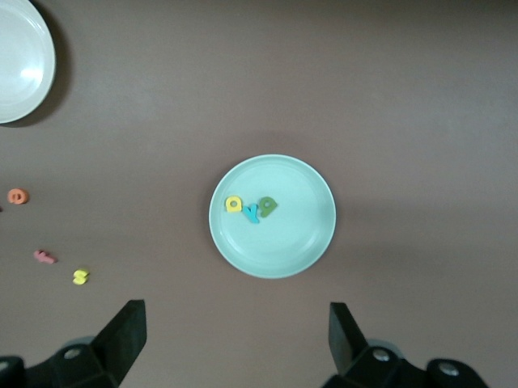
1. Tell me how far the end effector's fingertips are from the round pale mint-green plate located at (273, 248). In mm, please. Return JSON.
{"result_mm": 362}
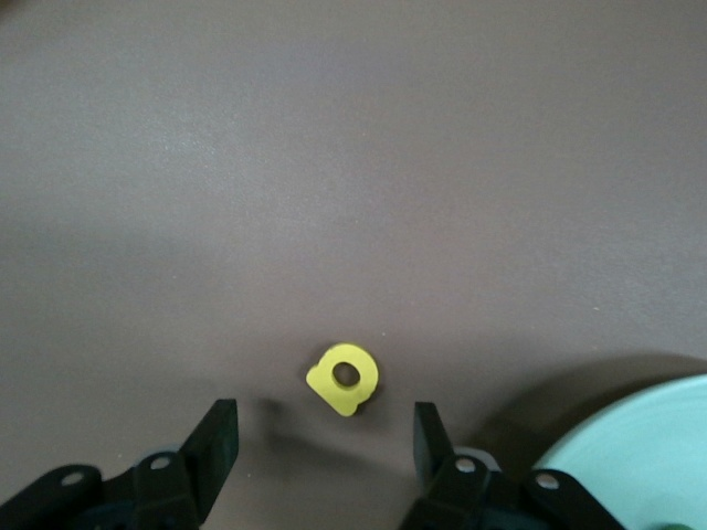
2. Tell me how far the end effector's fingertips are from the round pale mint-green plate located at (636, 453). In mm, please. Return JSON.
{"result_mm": 122}
